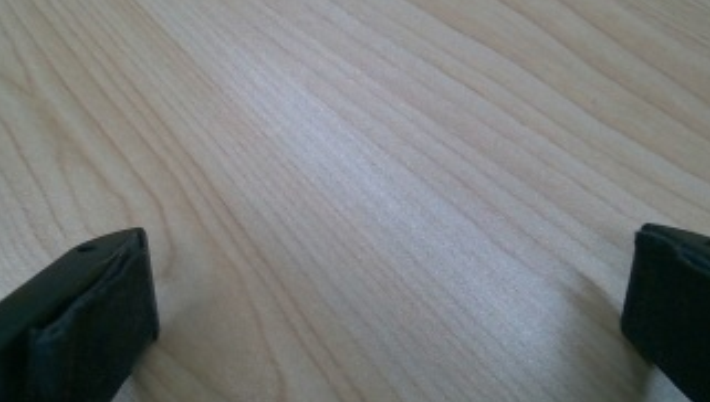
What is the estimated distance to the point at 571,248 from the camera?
0.104m

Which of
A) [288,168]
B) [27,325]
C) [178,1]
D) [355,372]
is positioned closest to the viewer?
[27,325]

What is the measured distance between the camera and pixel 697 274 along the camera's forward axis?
0.069 m

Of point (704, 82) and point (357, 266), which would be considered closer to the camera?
point (357, 266)

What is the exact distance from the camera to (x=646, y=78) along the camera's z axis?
127mm

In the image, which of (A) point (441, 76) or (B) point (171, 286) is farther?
(A) point (441, 76)

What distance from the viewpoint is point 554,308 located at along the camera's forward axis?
0.320ft

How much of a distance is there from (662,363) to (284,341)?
0.065 metres

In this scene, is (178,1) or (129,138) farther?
(178,1)

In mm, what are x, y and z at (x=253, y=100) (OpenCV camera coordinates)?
(-26, -25, 121)

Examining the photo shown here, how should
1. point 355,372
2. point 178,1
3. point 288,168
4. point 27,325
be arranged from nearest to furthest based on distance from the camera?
point 27,325 → point 355,372 → point 288,168 → point 178,1

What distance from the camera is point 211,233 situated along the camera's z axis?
0.341 ft

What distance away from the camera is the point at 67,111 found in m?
0.119

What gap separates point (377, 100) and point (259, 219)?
43 millimetres

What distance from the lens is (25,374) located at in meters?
0.052

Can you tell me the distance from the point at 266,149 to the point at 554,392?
0.080m

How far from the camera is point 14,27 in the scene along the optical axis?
0.433 feet

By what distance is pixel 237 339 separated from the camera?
0.094m

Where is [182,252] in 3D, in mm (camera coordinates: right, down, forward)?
(-37, 11, 102)

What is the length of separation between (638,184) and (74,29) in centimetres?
15.2

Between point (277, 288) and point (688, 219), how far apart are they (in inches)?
3.61

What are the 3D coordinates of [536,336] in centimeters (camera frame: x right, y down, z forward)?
(3.6, 2.7, 9.5)
